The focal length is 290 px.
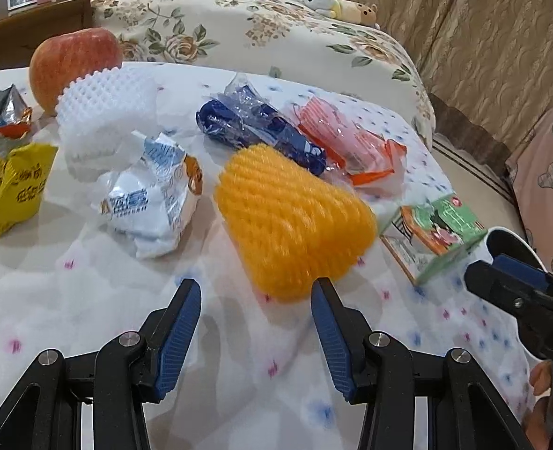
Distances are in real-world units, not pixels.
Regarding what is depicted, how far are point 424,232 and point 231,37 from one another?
90.7 cm

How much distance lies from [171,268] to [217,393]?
68 millimetres

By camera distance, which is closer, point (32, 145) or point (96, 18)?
point (32, 145)

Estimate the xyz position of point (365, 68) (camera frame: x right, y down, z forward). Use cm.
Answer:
(27.6, -45.9, 74.4)

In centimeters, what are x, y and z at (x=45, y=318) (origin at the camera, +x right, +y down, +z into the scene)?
(-11.1, 4.8, 10.2)

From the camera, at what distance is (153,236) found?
0.133 m

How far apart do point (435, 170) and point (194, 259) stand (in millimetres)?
281

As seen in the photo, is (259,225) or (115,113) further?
(115,113)

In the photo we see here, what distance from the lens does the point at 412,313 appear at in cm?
16.6

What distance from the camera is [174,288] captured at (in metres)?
0.136

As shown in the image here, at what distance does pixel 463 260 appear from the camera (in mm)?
212

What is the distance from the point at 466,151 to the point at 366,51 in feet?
4.943

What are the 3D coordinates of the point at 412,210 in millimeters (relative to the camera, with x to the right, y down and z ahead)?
(95, -9, 185)

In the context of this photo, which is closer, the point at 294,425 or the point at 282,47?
the point at 294,425

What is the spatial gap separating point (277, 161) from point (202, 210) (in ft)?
0.194

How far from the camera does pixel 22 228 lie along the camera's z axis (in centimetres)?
12.5

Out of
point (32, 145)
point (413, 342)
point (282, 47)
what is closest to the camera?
point (32, 145)

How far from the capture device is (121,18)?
31.90 inches

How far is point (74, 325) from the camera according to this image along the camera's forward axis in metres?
0.107

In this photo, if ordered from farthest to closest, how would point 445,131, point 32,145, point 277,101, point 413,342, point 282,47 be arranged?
point 445,131 → point 282,47 → point 277,101 → point 413,342 → point 32,145

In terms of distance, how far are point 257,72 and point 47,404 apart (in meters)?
0.940

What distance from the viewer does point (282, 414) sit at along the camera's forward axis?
111 millimetres

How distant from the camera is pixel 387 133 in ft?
1.050
